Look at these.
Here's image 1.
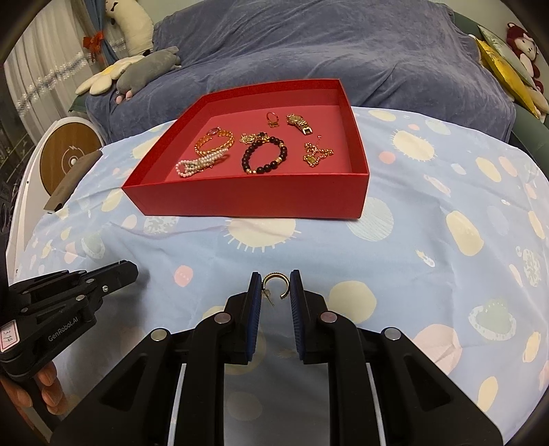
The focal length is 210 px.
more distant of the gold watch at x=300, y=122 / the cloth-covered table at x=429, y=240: The gold watch.
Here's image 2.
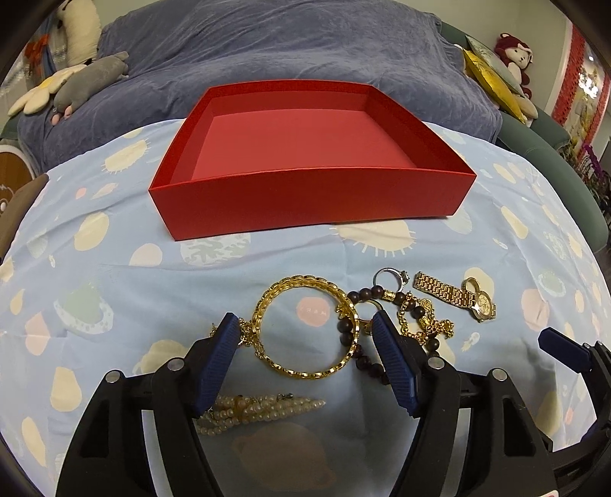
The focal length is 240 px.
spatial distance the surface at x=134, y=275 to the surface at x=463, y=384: 0.188 meters.
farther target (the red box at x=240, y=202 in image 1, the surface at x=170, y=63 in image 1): The surface at x=170, y=63 in image 1.
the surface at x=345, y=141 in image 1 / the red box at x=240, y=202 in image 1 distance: 0.154 meters.
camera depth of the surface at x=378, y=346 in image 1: 0.063 meters.
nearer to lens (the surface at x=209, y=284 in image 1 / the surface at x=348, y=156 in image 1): The surface at x=209, y=284 in image 1.
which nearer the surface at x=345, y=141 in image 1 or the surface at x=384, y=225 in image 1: The surface at x=384, y=225 in image 1.
